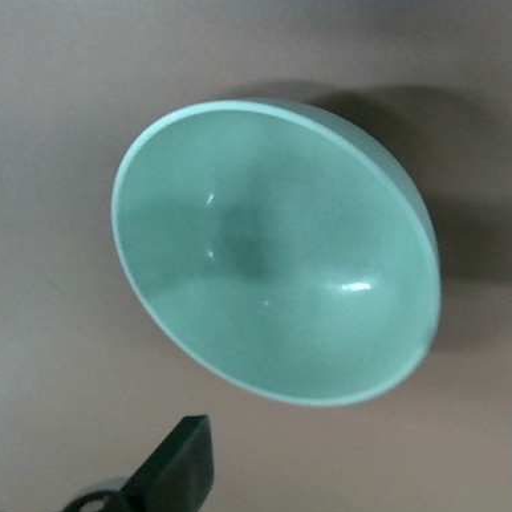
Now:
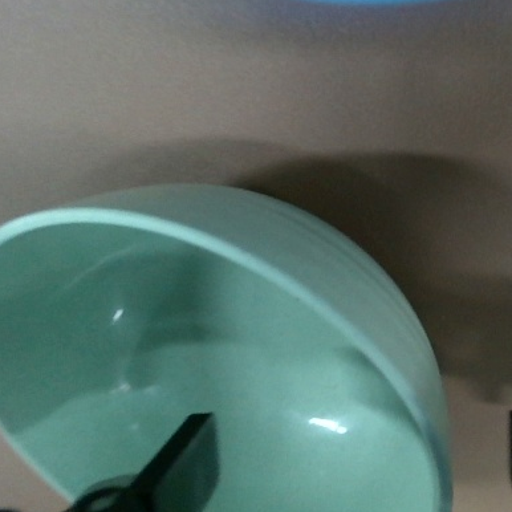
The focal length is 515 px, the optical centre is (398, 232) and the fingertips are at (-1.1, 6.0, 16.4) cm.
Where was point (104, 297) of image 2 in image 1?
[203, 184]
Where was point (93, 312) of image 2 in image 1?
[195, 197]
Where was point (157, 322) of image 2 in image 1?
[238, 203]
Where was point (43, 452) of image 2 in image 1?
[162, 311]
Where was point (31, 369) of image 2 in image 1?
[155, 251]
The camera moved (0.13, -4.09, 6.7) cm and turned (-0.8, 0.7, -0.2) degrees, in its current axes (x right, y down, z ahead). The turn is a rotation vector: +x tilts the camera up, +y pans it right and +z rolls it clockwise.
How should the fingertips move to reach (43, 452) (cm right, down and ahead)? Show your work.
In image 1: (162, 311)
Lens distortion: small
Without the rotation = (162, 311) rotated by (0.8, -0.7, 0.2) degrees = (155, 303)
Parallax in y = 303 − 452 = -149 px
Pixels from centre = 303 − 232 = 71 px
Depth = (focal length × move down − pixels from centre × move ahead) ÷ parallax = (515 × (-4.09) − 71 × 6.7) ÷ (-149) = (-2106.35 − 475.7) ÷ (-149) = -2582.05 ÷ (-149) = 17.3 cm
Right of the camera ≈ -12.1 cm
Down from the camera ≈ 7.5 cm
From the fingertips = (right, down, depth) − fingertips = (-12.1, 7.5, 17.3) − (-1.1, 6.0, 16.4) = (-11.0, 1.5, 0.9) cm
Between the fingers? no
